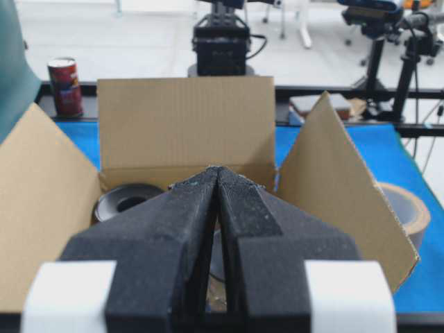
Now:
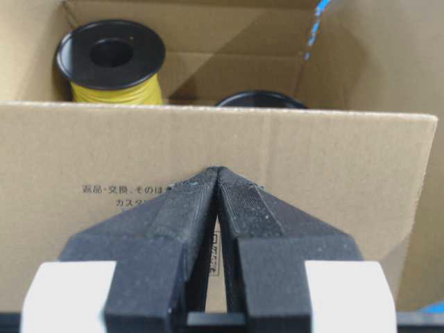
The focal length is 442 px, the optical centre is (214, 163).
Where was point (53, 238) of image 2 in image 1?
hidden
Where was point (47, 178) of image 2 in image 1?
hidden
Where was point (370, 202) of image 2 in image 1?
hidden
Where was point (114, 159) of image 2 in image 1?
hidden
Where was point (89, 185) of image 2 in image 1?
hidden
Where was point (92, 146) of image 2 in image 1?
hidden
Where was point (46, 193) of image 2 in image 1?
hidden
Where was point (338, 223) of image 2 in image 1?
hidden
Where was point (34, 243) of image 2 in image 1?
hidden
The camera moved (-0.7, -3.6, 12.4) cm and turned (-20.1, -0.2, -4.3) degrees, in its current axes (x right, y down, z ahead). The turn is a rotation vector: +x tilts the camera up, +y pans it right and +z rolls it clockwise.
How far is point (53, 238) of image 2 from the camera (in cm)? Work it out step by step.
Match in image 1: hidden, so can't triangulate
Depth by eye: about 16.1 cm
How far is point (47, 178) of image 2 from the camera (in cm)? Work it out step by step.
Match in image 1: hidden, so can't triangulate
Depth by eye: about 15.7 cm
